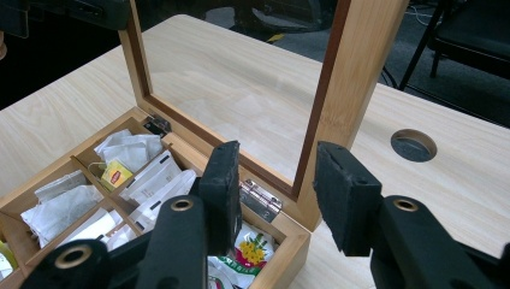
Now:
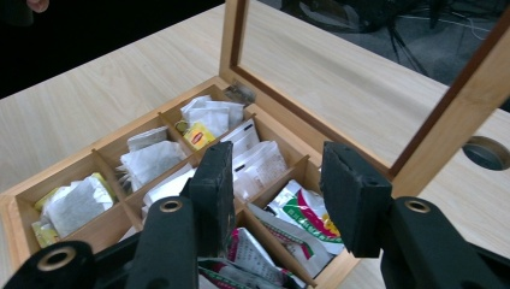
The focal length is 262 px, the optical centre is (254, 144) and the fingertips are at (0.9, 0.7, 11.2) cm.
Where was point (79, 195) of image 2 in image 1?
out of view
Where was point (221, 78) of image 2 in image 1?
[140, 109]
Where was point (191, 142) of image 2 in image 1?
[110, 182]
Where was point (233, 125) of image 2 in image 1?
[151, 158]
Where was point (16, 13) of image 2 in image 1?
out of view
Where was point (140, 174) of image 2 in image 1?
[45, 229]
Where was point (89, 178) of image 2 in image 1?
out of view
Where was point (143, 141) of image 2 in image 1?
[56, 190]
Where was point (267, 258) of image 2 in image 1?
out of view
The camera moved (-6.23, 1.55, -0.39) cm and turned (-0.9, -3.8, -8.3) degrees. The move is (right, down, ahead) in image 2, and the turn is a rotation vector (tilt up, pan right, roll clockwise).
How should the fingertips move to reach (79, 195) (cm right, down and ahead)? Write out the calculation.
Match in image 1: out of view, so can't triangulate
Depth by eye ≈ 21.4 cm
Right of the camera = (x - centre x) * depth / focal length = (79 - 254) * 21.4 / 262 = -14.3 cm
Down from the camera = (y - centre y) * depth / focal length = (195 - 144) * 21.4 / 262 = 4.2 cm
From the fingertips = (right, down, depth) - fingertips = (-14.3, 4.2, 21.4) - (0.9, 0.7, 11.2) = (-15.2, 3.5, 10.2) cm
Between the fingers? no
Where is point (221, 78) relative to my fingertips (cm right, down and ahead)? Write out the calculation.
Match in image 1: (140, 109)
Lens distortion: small
With the camera's turn undone = (140, 109) rotated by (0.9, 3.8, 8.3) degrees = (166, 91)
Disparity in x = 166 - 221 = -55 px
Pixels from centre = 166 - 254 = -88 px
Depth = (focal length * move right - pixels from centre * move ahead) / disparity = (262 * (-6.23) - (-88) * (-0.39)) / (-55) = (-1632.26 - 34.32) / (-55) = -1666.58 / (-55) = 30.3 cm
Right of the camera = (x - centre x) * depth / focal length = (221 - 254) * 30.3 / 262 = -3.8 cm
Down from the camera = (y - centre y) * depth / focal length = (78 - 144) * 30.3 / 262 = -7.6 cm
From the fingertips = (right, down, depth) - fingertips = (-3.8, -7.6, 30.3) - (0.9, 0.7, 11.2) = (-4.7, -8.3, 19.1) cm
Between the fingers? no
